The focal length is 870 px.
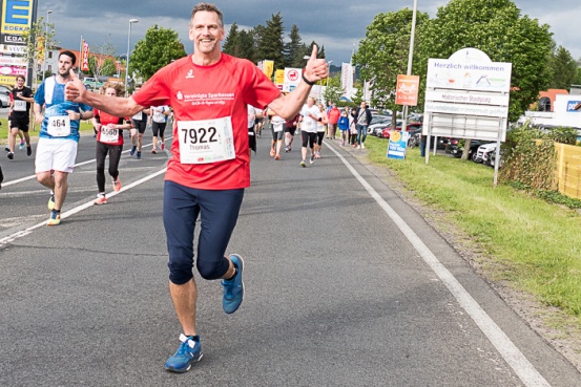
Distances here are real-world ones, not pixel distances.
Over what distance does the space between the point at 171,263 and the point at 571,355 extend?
2641mm

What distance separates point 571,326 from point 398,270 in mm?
2123

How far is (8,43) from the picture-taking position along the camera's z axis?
39435mm

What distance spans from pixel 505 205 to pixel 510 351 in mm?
9489

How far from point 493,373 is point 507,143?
1810cm

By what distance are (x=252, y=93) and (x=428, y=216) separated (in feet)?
28.4

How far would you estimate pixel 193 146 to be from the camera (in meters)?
4.66

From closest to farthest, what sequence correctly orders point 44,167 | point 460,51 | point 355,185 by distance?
1. point 44,167
2. point 355,185
3. point 460,51

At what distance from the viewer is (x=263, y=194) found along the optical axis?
48.0 feet

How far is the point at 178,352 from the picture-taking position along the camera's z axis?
15.5ft

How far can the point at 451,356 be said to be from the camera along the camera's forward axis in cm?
538

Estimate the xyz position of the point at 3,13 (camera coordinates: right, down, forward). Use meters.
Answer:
(-12.97, -8.16, 37.99)

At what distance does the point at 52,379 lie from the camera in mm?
4357

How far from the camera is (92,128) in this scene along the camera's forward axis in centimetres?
4197

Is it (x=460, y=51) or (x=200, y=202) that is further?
(x=460, y=51)

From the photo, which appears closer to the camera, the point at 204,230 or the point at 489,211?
the point at 204,230

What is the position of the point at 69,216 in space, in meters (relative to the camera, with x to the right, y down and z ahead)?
(-2.69, 0.28, 10.44)

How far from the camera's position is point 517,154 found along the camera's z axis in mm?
21254

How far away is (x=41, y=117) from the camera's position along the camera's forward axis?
9.73 m

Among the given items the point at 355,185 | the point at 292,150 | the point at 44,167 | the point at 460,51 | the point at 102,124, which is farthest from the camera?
the point at 292,150

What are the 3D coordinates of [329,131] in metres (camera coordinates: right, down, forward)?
(2.28, -3.71, 51.74)

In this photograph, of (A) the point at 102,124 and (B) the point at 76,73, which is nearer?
(B) the point at 76,73

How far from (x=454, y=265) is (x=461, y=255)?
759mm
